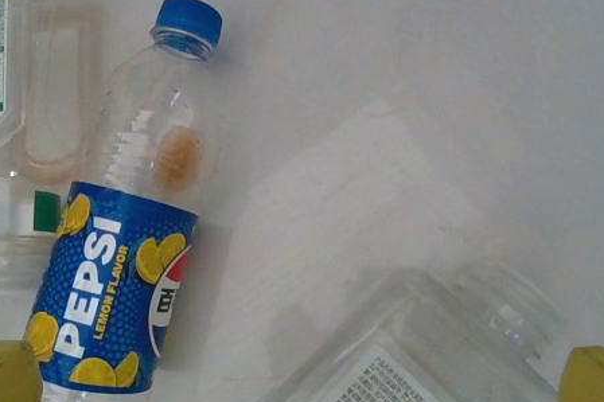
> Suppose a robot must pull the blue cap near (194, 16), not push it, so it ends up further off-centre in the image. Which side of the blue cap near (194, 16) should the gripper hold, left or right?
Left
> In which direction, right or left, would the blue cap near (194, 16) travel across the frame if it were brought toward the middle?
Right
